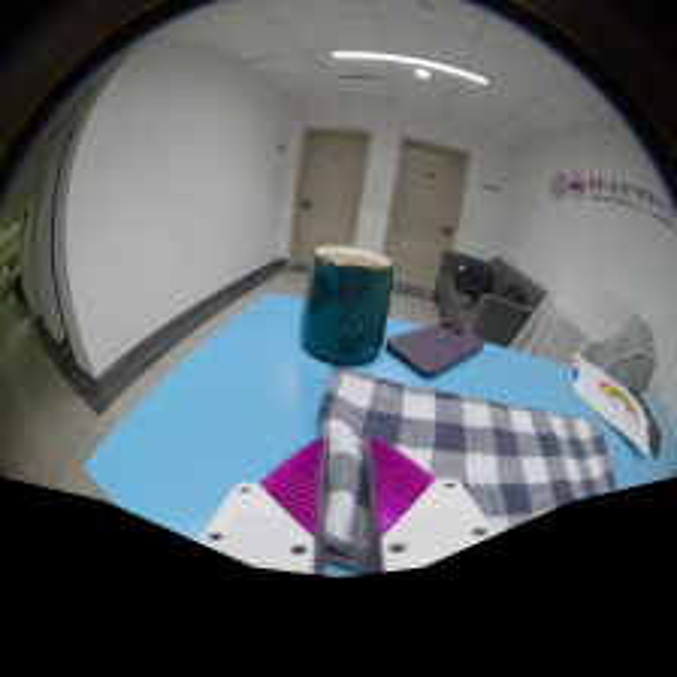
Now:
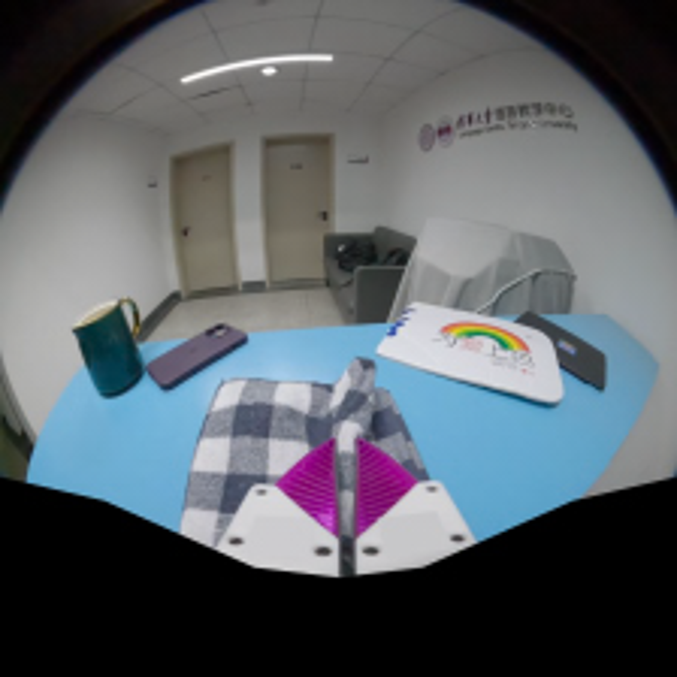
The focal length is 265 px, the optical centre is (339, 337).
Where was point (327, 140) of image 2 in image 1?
[464, 158]
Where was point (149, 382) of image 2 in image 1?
[394, 362]
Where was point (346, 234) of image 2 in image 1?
[464, 255]
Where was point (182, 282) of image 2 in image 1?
[291, 252]
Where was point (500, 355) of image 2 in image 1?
[627, 415]
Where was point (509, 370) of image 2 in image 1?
[631, 427]
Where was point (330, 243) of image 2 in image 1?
[450, 260]
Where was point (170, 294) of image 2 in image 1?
[276, 260]
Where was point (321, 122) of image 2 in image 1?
[460, 138]
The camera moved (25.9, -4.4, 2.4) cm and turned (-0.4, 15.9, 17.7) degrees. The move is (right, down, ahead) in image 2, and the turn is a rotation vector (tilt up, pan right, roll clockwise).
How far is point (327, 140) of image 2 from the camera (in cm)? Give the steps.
Same point in image 1: (464, 158)
Lens distortion: too large to triangulate
Estimated depth ~ 288.7 cm
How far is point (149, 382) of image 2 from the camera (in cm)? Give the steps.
Same point in image 1: (394, 362)
Lens distortion: too large to triangulate
Estimated depth ~ 30.7 cm
